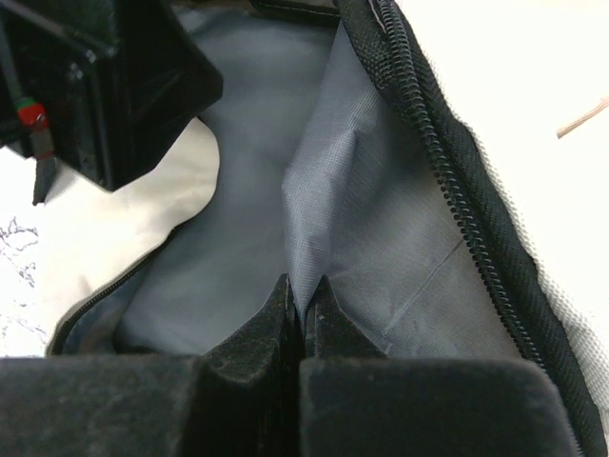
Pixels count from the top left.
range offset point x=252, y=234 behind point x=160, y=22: 14 cm
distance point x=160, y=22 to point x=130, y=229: 17 cm
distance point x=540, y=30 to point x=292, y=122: 16 cm
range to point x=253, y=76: 28 cm
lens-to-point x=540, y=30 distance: 23 cm
